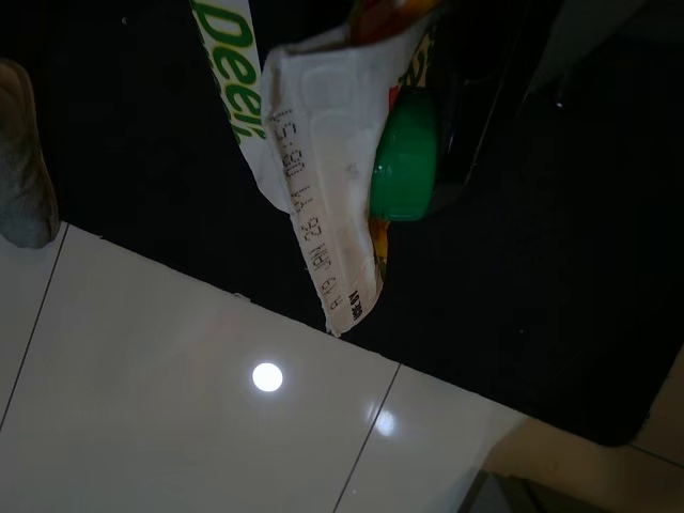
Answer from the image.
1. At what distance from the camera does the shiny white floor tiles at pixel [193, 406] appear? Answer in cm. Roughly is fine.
70
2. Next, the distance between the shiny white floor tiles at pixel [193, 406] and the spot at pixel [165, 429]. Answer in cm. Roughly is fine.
7
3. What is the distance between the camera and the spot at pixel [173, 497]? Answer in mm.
722
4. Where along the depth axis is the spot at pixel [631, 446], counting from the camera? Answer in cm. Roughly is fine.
72
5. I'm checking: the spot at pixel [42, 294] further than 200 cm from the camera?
no
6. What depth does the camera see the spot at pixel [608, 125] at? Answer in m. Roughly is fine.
0.64
